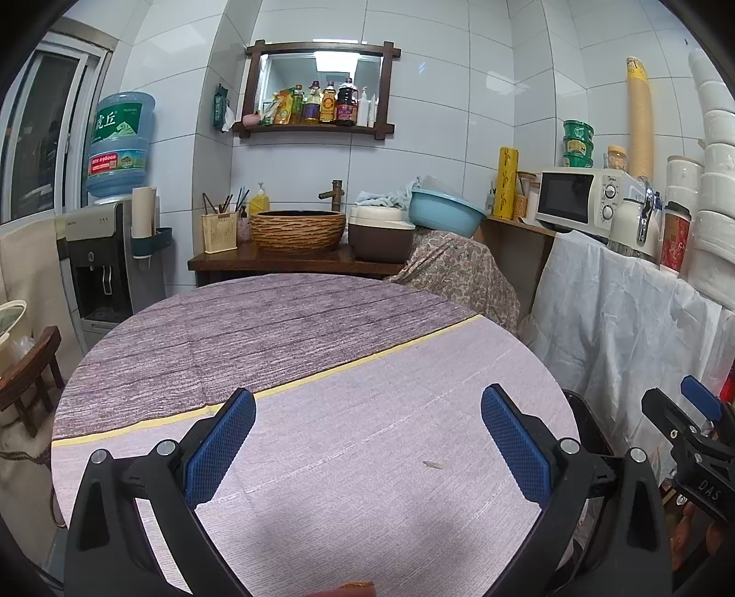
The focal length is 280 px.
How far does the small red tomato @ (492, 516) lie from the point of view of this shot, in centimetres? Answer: There isn't a small red tomato in this view.
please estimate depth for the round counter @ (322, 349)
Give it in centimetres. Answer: The camera is 41.1 centimeters from the round counter @ (322, 349).
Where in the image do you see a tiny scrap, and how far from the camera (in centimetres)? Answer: (433, 465), 23.3 centimeters
